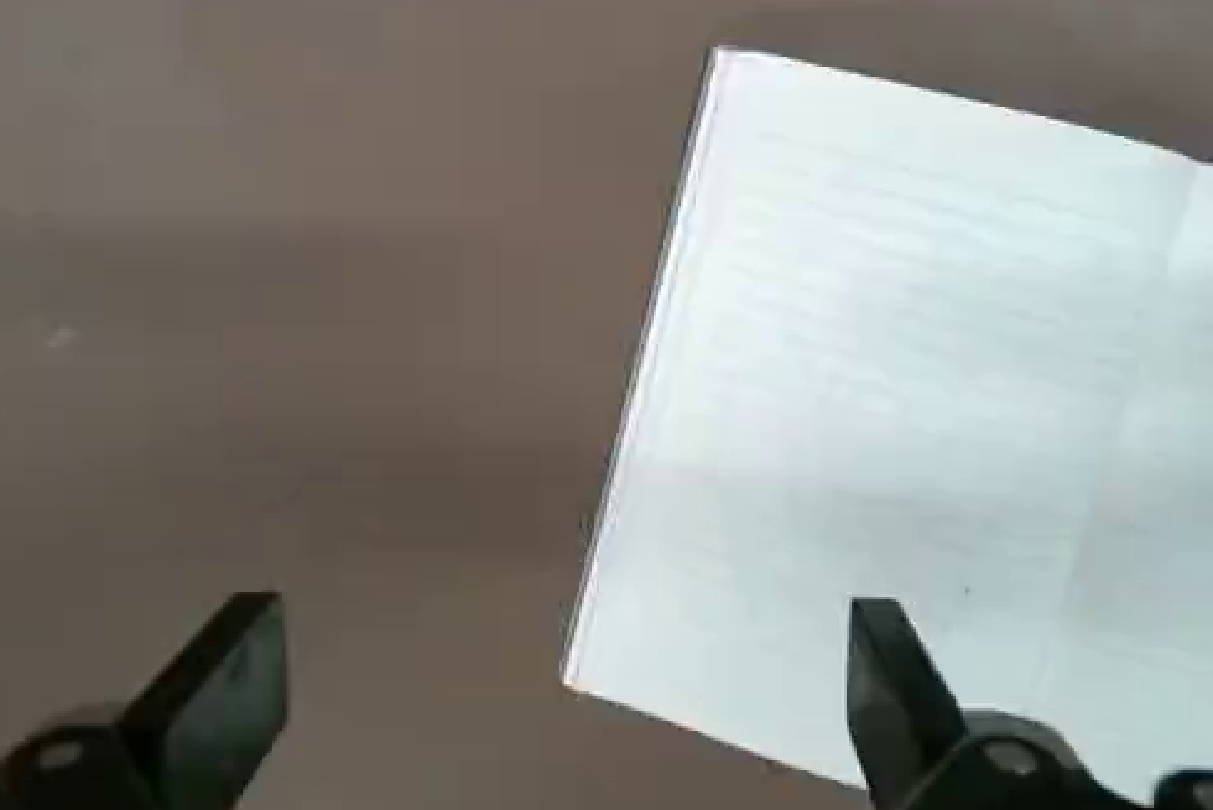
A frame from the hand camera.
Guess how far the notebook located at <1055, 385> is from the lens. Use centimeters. ~28.5 centimeters
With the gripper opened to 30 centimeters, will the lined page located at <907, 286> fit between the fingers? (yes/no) yes
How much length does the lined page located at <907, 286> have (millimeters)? ~214 millimeters
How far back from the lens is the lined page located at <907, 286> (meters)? ~0.284 meters
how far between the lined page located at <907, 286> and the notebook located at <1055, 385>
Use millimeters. ~54 millimeters
